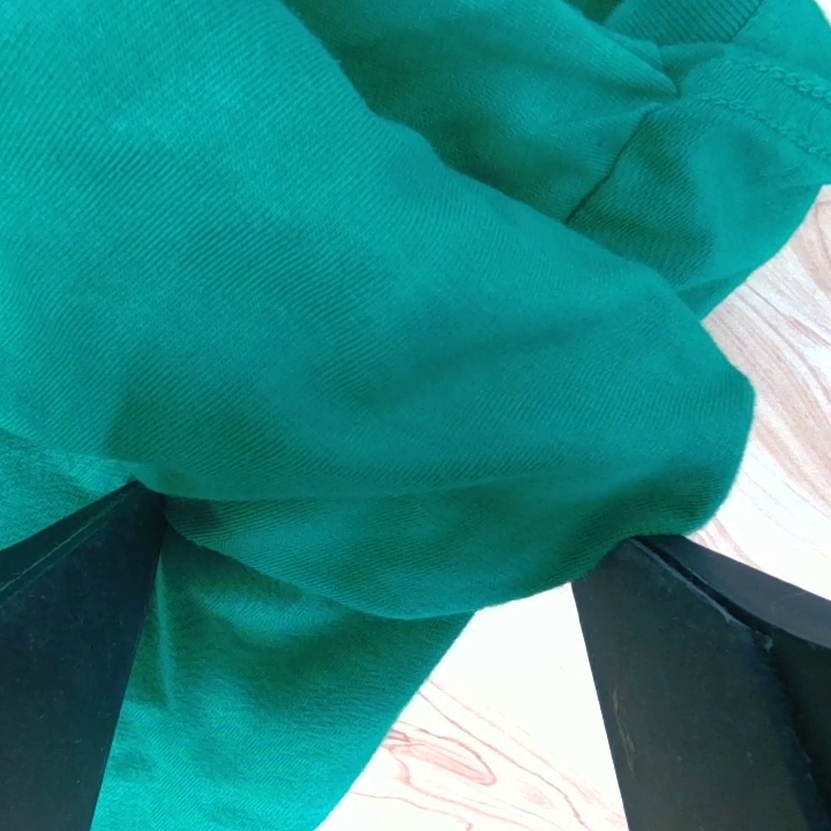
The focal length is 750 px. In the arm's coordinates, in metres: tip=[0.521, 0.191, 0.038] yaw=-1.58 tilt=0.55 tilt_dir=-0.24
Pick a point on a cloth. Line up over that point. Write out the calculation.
Cloth: at (264, 255)
Spot straight below the gripper: (357, 498)
Gap right in the image ≈ -0.016 m
Gap up in the image ≈ 0.052 m
Image right, in the arm's axes = (cos(yaw), sin(yaw)) = (cos(-1.58), sin(-1.58)) = (-0.009, -1.000)
Image up, in the arm's axes = (-sin(yaw), cos(yaw)) = (1.000, -0.009)
Move = gap right * image right + gap up * image up = -0.016 * (-0.009, -1.000) + 0.052 * (1.000, -0.009) = (0.052, 0.016) m
New position = tip + move = (0.521, 0.191) + (0.052, 0.016) = (0.573, 0.207) m
Length of the move = sqrt(0.052^2 + 0.016^2) = 0.054 m
Lined up before moving (within 0.02 m)? 0.054 >= 0.02, so no
